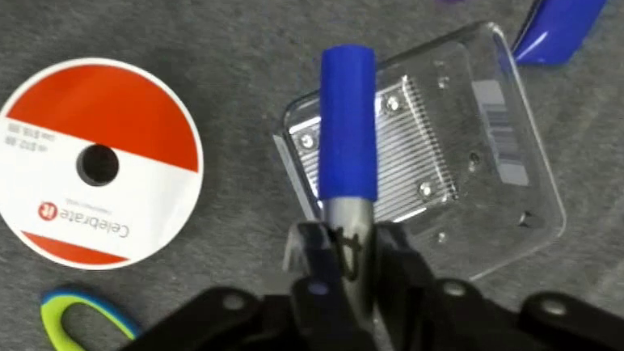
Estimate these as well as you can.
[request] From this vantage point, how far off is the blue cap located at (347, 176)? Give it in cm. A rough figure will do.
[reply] 17 centimeters
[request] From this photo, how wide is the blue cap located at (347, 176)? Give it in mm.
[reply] 15 millimeters
